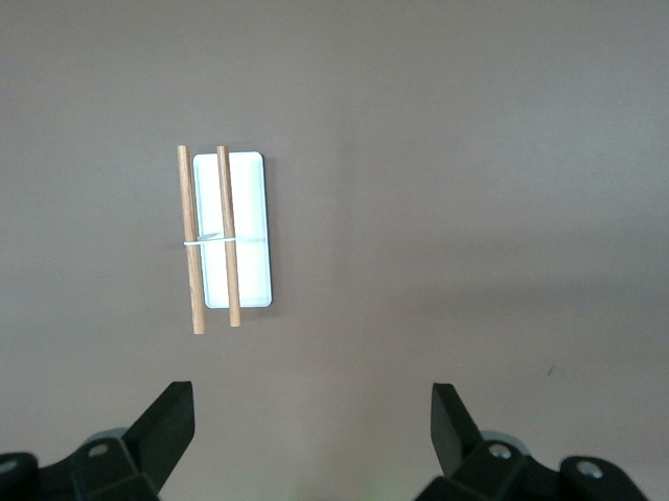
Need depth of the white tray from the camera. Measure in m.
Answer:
0.63m
